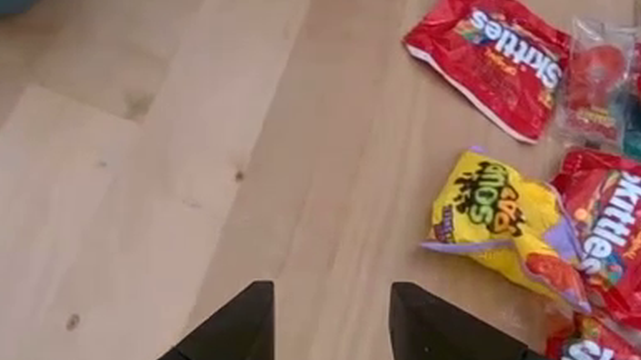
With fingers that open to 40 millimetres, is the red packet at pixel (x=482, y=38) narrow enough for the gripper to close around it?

no

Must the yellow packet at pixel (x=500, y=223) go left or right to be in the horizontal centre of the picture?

left

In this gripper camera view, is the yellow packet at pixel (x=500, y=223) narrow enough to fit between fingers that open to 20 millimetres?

no

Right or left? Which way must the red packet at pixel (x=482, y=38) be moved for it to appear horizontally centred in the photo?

left

